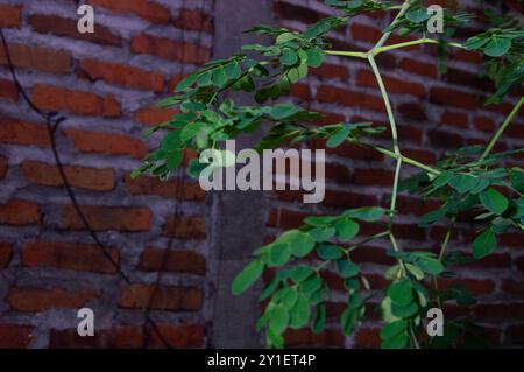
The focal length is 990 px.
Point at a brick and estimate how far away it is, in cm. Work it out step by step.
Pixel: (70, 257)
Endpoints: (22, 252), (118, 260)
Apparent size = √((118 − 22)² + (260 − 252)²) = 96 px
Real size ≈ 20.5 cm
Depth = focal length × real size / apparent size = 990 × 20.5 / 96 = 211.4 cm
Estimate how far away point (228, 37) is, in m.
2.345
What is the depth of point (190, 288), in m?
2.272
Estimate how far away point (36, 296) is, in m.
2.086
